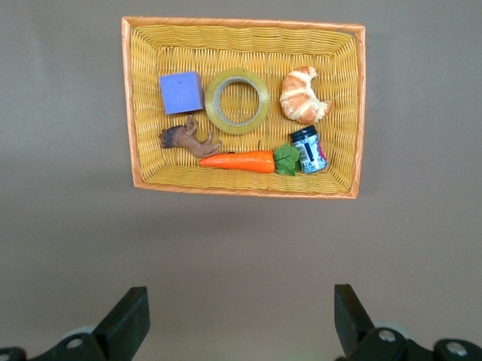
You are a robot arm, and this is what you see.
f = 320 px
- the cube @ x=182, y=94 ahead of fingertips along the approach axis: 15.2 inches.
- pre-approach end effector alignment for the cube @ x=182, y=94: Left by 4.7 inches; up by 6.0 inches.
